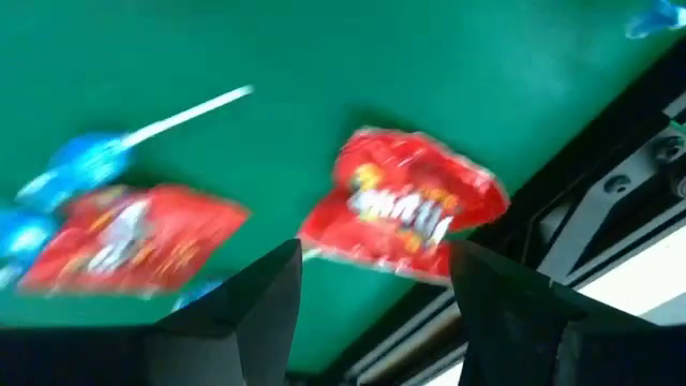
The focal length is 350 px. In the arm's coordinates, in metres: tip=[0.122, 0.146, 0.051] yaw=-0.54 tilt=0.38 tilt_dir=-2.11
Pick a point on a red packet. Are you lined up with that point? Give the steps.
Red packet: pixel (413, 204)
Where the gripper would land: (374, 156)
Offset right in the picture ~ 0.017 m
Offset up in the picture ~ -0.018 m
Picture right, in the arm's axes = (cos(yaw), sin(yaw)) = (cos(-0.54), sin(-0.54)) = (0.858, -0.514)
Picture up, in the arm's axes = (-sin(yaw), cos(yaw)) = (0.514, 0.858)
Move = offset right * picture right + offset up * picture up = 0.017 * (0.858, -0.514) + (-0.018) * (0.514, 0.858) = (0.005, -0.024) m
Target = tip + move = (0.122, 0.146) + (0.005, -0.024) = (0.127, 0.122) m
Length of the move = sqrt(0.005**2 + (-0.024)**2) = 0.025 m
Lined up (within 0.02 m)? 0.025 >= 0.02, so no
